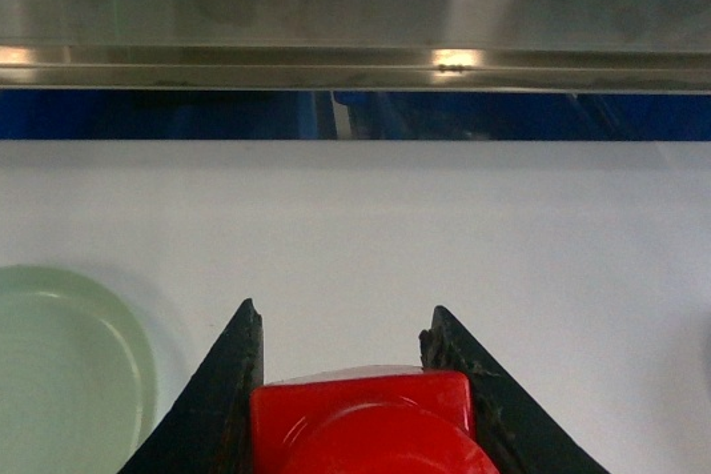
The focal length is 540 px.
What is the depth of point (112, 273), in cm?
34.2
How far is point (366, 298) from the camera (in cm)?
34.0
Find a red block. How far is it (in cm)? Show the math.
Location: (374, 437)
Edges: (253, 437), (472, 437)
Apparent size = 472 - 253 = 219 px
True size ~ 2.8 cm
Depth = focal length * true size / apparent size = 540 * 2.8 / 219 = 6.9 cm
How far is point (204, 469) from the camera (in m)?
0.06
